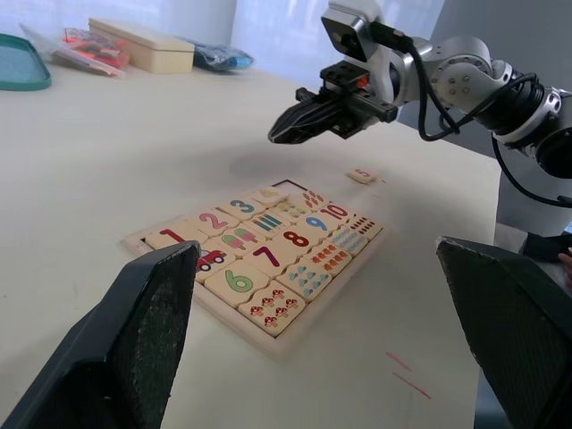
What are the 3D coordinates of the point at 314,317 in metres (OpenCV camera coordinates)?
(0.018, 0.062, 0.212)

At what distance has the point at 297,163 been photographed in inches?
16.87

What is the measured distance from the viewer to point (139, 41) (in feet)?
2.043

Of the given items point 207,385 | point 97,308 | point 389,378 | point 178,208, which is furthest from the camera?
point 178,208

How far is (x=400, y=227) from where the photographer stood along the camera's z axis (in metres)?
0.351

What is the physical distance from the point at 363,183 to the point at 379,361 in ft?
0.867

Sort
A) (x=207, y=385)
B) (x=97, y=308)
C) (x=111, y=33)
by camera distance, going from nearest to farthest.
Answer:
1. (x=97, y=308)
2. (x=207, y=385)
3. (x=111, y=33)

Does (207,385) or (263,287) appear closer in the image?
(207,385)

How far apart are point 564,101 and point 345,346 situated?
0.340 meters

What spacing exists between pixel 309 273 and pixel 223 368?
9.4 centimetres

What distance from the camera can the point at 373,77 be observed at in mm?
306

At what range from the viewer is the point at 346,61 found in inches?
12.38

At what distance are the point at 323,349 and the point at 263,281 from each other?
0.056 m

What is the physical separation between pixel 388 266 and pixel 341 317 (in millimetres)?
83

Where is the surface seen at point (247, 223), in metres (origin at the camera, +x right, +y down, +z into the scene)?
(-0.029, 0.007, 0.277)

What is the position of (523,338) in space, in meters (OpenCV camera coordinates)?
(0.046, 0.024, 0.066)

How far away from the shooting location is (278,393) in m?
0.164

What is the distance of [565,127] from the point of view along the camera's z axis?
1.106 feet

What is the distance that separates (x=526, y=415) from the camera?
66 mm

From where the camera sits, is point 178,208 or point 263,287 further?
point 178,208

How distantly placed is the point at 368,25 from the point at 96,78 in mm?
431

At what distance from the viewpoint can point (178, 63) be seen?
669 millimetres

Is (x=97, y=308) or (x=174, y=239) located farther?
(x=174, y=239)
